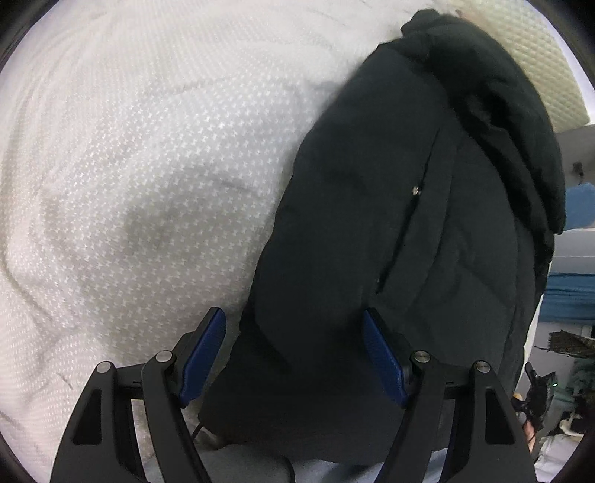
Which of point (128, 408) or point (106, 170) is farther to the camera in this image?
point (106, 170)

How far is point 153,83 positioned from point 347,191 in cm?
17.8

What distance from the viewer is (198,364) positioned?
0.076 meters

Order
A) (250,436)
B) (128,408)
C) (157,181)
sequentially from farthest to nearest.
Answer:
(157,181) → (250,436) → (128,408)

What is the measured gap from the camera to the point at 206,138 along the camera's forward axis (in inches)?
5.22

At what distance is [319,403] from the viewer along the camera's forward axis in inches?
4.21

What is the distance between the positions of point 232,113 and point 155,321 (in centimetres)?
15.0

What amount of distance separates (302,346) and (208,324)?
0.052m

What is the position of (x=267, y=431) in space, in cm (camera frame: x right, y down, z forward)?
(-1.5, 10.6, 10.1)

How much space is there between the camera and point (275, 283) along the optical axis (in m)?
0.125

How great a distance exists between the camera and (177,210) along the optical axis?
0.418ft

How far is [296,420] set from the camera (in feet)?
0.339

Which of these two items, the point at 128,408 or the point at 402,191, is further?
the point at 402,191

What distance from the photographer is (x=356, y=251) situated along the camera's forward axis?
0.125 metres

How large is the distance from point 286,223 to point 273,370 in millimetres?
84

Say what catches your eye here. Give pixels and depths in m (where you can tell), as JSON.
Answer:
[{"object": "large black jacket", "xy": [428, 223]}, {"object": "white textured bedspread", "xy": [149, 167], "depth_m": 0.122}, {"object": "thin dark cable", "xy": [199, 427]}]

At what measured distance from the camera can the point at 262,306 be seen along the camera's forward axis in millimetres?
124

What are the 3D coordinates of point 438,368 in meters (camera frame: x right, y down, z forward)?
(0.052, 0.043, 0.062)
